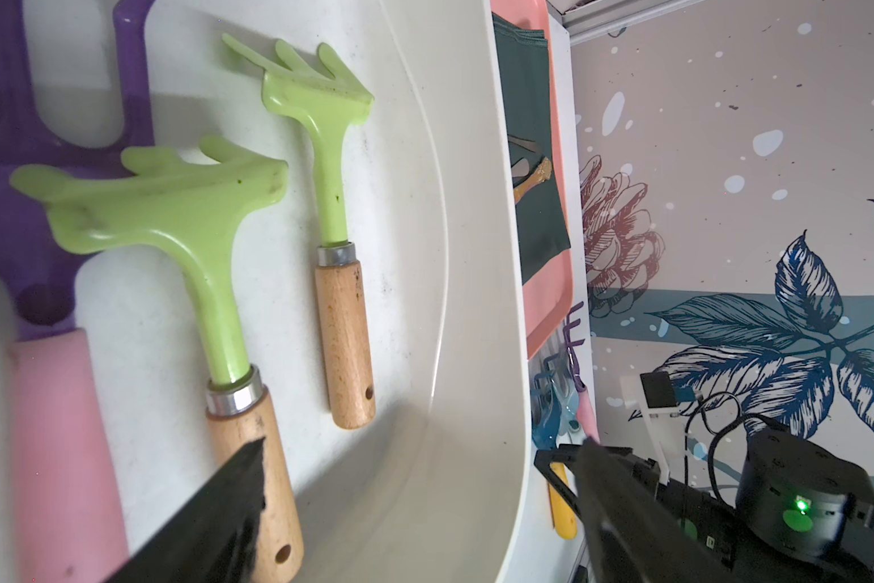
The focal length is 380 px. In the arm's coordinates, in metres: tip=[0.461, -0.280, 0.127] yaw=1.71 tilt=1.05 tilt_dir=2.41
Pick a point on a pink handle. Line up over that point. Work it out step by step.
Pink handle: pixel (70, 524)
Going straight down, the gripper lands at: (255, 403)
Offset right in the image ~ -0.048 m
Offset up in the image ~ -0.023 m
Image right, in the arm's axes = (cos(yaw), sin(yaw)) = (cos(1.71), sin(1.71)) = (-0.139, 0.990)
Image up, in the arm's axes = (-sin(yaw), cos(yaw)) = (-0.990, -0.139)
Move = offset right * image right + offset up * image up = -0.048 * (-0.139, 0.990) + (-0.023) * (-0.990, -0.139) = (0.029, -0.044) m
Goal = tip + move = (0.461, -0.280) + (0.029, -0.044) = (0.490, -0.324) m
Distance to move = sqrt(0.029**2 + (-0.044)**2) = 0.053 m
Lined up before the move (within 0.02 m)? 0.053 >= 0.02, so no
